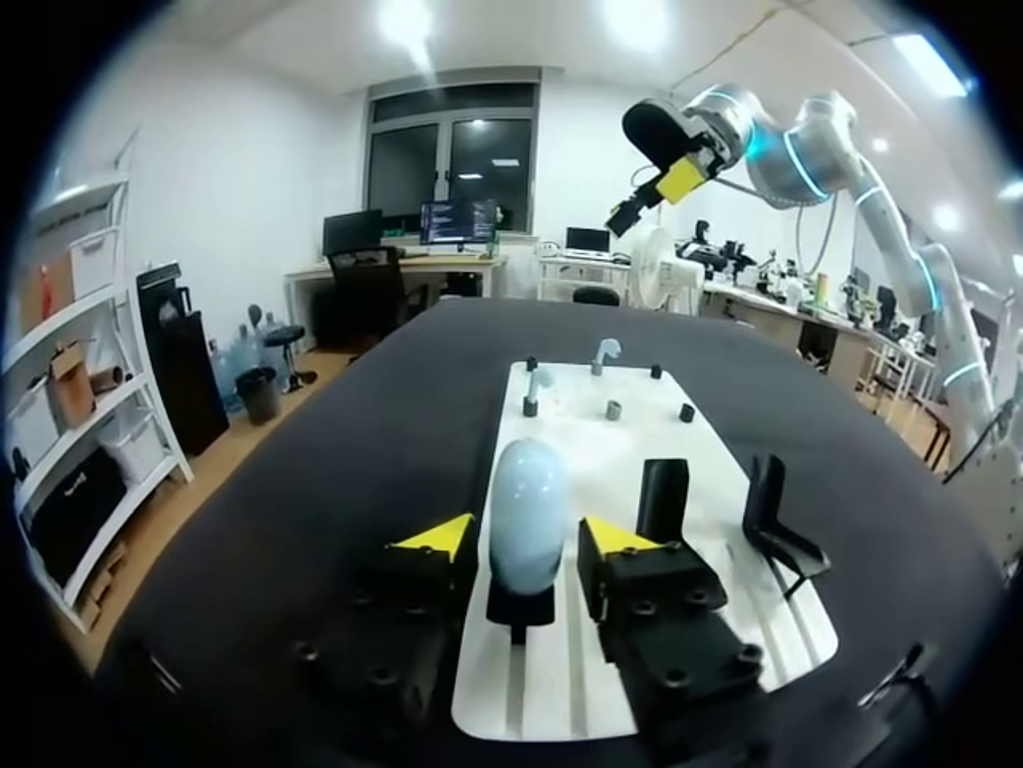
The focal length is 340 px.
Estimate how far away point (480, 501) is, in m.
0.169
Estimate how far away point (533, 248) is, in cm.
247.5
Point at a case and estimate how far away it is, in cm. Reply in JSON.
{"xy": [526, 509], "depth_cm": 9.3}
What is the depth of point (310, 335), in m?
2.327
